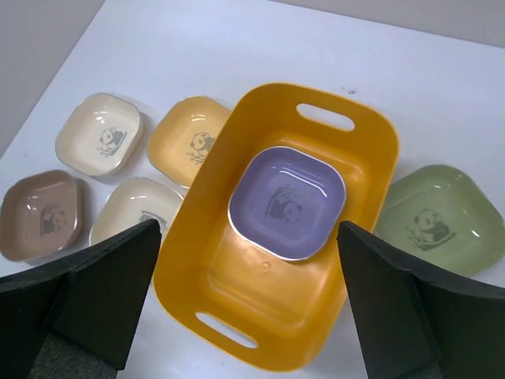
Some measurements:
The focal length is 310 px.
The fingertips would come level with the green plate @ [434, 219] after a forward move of 16 centimeters.
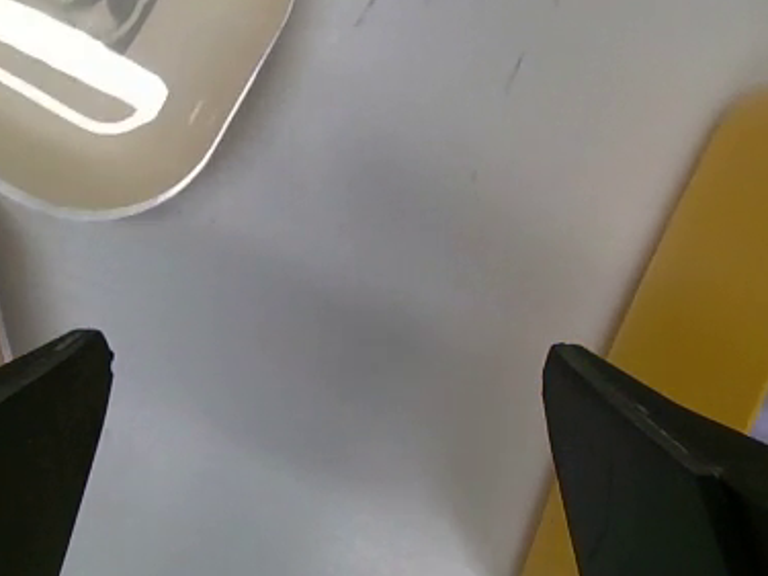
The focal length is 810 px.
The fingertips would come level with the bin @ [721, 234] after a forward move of 11 centimeters.
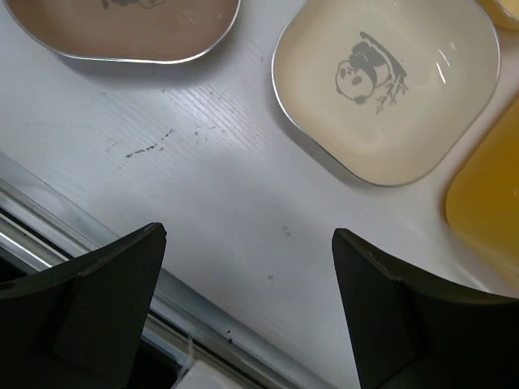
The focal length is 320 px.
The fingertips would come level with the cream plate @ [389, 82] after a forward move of 15 centimeters.
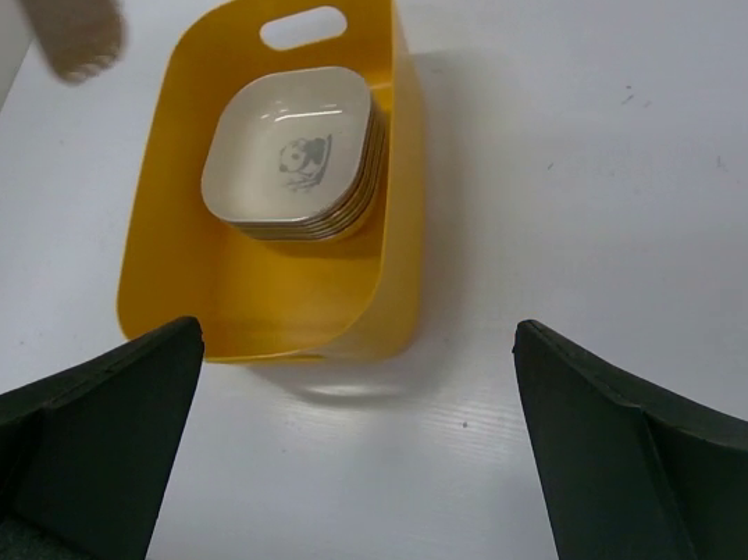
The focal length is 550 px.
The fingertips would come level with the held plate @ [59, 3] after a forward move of 15 centimeters.
